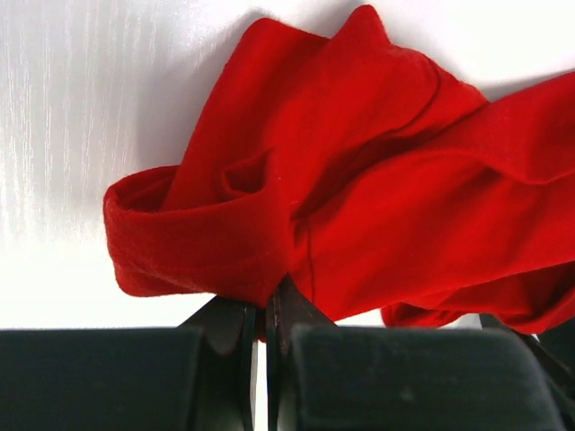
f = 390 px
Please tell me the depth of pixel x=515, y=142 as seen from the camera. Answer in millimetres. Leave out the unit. 192
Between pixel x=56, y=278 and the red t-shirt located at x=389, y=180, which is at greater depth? red t-shirt located at x=389, y=180
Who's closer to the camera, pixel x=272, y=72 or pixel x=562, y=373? pixel x=272, y=72
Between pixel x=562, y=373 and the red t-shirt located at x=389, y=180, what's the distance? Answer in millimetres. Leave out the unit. 215
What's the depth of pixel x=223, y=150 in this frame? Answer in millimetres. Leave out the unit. 134
